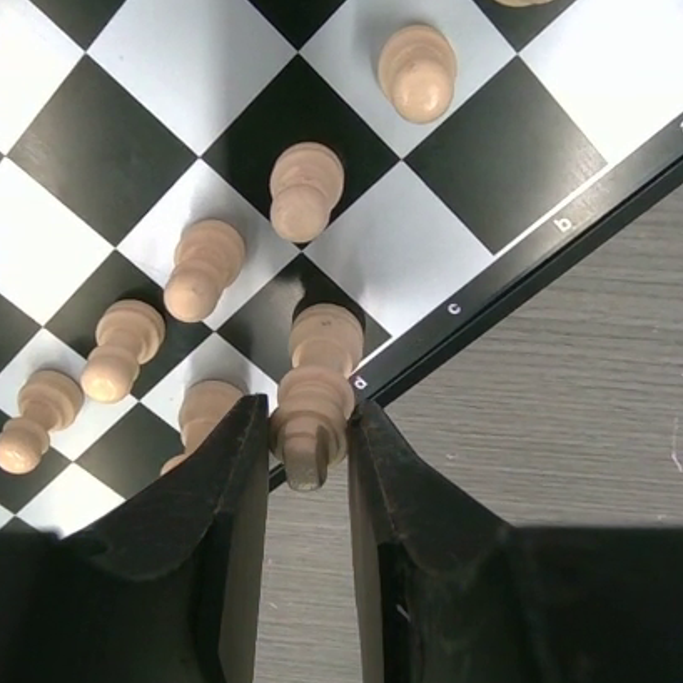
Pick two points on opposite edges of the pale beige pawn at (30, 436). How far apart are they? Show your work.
True size ≈ 2.9 cm
Edges: (11, 474), (63, 374)
Apparent size = √((63 − 11)² + (474 − 374)²) = 113 px
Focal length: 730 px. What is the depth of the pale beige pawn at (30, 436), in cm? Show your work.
Distance from the camera = focal length × true size / apparent size = 730 × 2.9 / 113 = 18.7 cm
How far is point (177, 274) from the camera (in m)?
0.148
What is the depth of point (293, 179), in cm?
14.3
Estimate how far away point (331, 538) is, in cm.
23.8
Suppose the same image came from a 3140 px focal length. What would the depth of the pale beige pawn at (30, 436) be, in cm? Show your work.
Distance from the camera = focal length × true size / apparent size = 3140 × 2.9 / 113 = 80.6 cm
